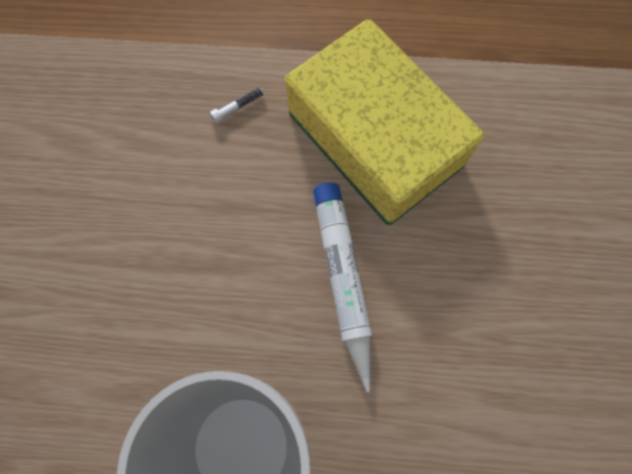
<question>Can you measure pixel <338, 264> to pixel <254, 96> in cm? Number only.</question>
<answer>11.8</answer>
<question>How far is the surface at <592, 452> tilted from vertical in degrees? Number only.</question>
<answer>90</answer>
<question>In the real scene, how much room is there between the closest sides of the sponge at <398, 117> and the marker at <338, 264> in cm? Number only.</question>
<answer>0.8</answer>
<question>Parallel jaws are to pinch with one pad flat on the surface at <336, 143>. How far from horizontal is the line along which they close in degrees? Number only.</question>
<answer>1</answer>
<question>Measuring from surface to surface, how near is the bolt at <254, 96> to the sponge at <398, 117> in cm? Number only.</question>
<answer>1.9</answer>
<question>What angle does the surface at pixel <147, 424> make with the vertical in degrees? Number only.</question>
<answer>2</answer>
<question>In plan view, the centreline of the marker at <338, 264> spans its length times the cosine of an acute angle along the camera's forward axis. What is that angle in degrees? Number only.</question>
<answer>9</answer>
